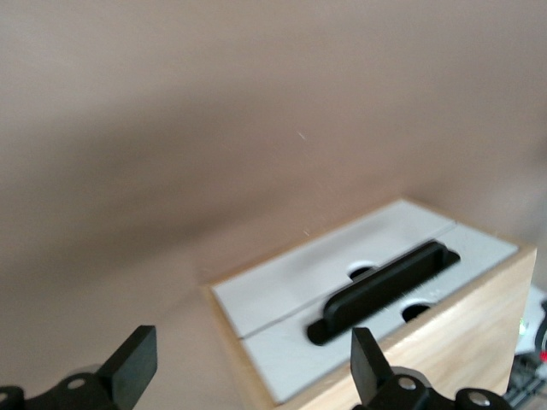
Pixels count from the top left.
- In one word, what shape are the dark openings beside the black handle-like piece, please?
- Round
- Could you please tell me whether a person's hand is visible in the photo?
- No, there is no person's hand visible in the photo.
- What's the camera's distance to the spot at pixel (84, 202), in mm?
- From the lens, the spot at pixel (84, 202) is about 327 millimeters away.
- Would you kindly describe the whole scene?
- A box with light wooden sides and a pale top sits on a plain brownish surface. A long black handle-like piece lies across the top, with a dark opening on either side of it. Two black gripper fingers reach in from the bottom of the view, and part of a white object with dark parts shows at the right edge.
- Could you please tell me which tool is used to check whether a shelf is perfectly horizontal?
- A spirit level
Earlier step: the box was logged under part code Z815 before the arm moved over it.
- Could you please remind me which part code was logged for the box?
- Z815
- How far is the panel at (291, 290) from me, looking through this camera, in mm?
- The panel at (291, 290) lies at roughly 394 millimeters from the camera.
